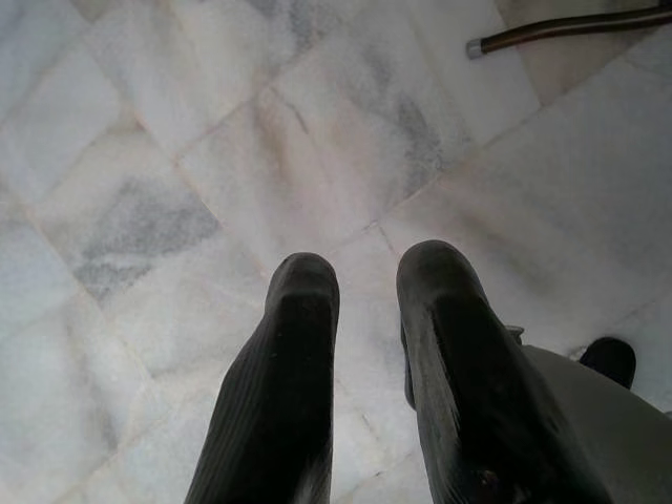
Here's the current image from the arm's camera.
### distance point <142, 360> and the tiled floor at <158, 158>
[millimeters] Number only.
339

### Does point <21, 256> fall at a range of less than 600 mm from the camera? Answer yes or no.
no

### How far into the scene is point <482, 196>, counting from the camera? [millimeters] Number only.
652

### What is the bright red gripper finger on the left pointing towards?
The gripper finger is black, not red; it points towards the floor.

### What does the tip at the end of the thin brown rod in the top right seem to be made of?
The tip seems to be made of silvery metal.

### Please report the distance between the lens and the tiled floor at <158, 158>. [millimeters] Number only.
707

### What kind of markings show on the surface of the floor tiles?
Grey and brownish veins and patches

